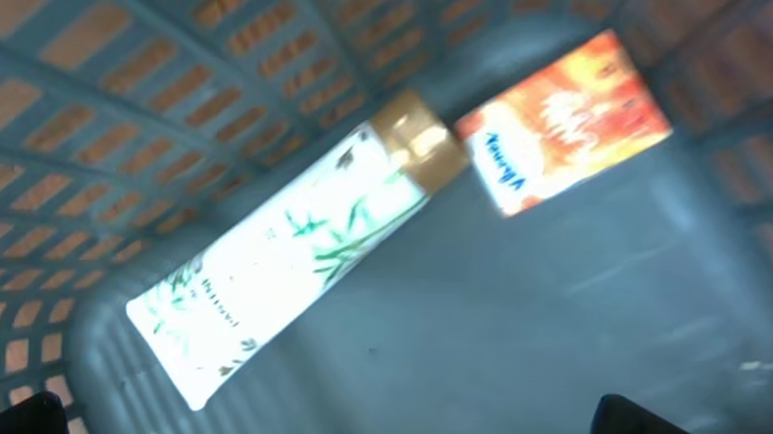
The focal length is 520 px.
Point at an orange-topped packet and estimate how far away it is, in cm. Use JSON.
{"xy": [577, 119], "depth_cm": 23.4}
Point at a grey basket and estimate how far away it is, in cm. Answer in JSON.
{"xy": [73, 103], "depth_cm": 16.1}
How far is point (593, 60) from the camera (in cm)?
22.9
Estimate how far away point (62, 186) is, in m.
0.201
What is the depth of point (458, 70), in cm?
25.9
